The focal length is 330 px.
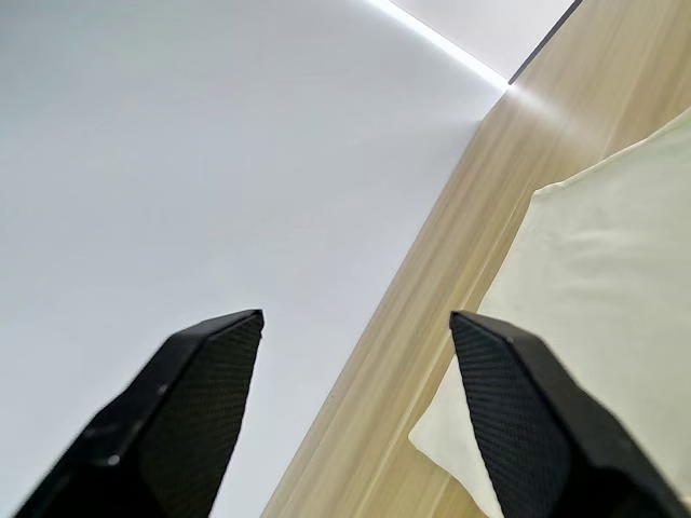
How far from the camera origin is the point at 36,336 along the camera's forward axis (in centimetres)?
55.9

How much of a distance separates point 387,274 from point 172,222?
0.433 m

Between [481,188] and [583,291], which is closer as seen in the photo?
[583,291]

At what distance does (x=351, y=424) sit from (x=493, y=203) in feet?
1.296

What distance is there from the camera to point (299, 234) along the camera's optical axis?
2.178ft

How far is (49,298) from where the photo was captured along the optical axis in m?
0.567

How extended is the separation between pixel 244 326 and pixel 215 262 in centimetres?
59.6

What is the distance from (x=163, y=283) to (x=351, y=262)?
1.178 ft

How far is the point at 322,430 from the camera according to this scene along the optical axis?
1.985ft

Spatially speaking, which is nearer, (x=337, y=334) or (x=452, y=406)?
(x=452, y=406)

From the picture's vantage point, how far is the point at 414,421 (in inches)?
14.04

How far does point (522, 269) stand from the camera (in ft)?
1.074

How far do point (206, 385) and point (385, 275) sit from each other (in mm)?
634

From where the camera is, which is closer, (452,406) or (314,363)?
(452,406)

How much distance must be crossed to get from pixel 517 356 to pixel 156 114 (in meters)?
0.797

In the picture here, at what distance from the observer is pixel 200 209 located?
635 mm

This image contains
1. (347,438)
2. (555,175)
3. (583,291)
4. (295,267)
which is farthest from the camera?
(295,267)

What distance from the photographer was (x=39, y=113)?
61.3cm

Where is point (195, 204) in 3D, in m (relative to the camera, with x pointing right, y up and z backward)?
(-0.301, 0.150, -0.634)

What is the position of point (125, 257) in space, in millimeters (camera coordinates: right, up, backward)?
(-412, 45, -598)

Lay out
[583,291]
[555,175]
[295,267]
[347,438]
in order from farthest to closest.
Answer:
[295,267]
[347,438]
[555,175]
[583,291]

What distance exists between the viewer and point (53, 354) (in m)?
0.563

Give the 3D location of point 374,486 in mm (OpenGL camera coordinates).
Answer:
(25, -224, -359)
